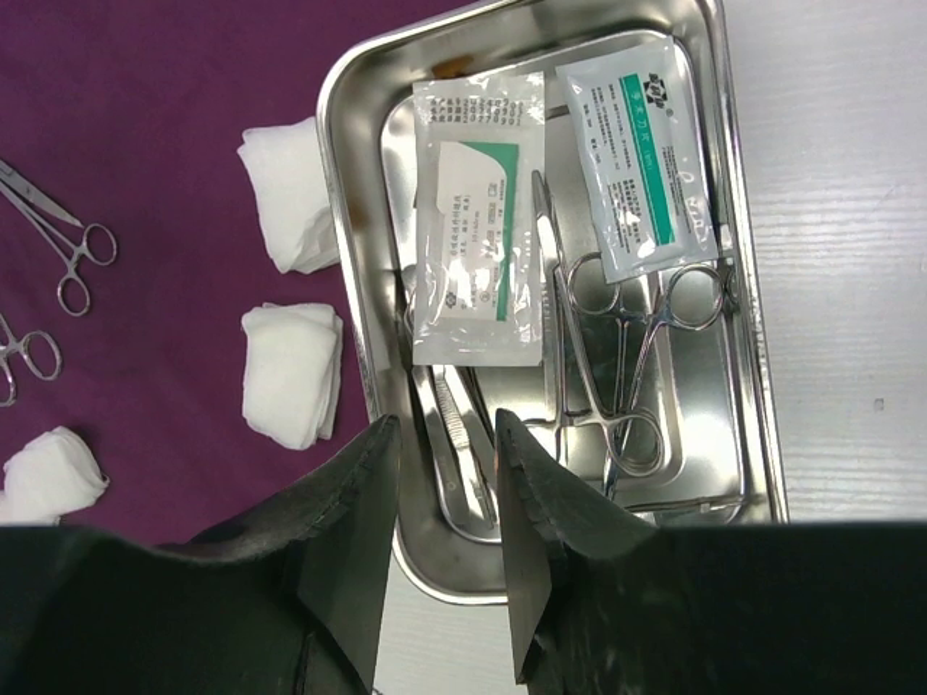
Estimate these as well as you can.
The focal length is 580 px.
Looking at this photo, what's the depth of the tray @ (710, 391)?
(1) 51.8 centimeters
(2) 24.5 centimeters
2
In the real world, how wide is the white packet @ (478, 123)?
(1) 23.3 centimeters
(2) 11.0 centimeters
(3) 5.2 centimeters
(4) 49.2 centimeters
3
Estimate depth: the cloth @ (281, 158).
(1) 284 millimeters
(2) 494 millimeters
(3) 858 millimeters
1
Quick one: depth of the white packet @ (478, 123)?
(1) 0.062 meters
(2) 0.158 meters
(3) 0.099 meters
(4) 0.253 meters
4
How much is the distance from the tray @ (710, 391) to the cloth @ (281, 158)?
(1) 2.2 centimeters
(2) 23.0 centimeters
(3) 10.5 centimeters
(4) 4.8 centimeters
2
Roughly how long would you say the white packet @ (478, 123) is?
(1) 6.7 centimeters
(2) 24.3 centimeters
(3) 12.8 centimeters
3
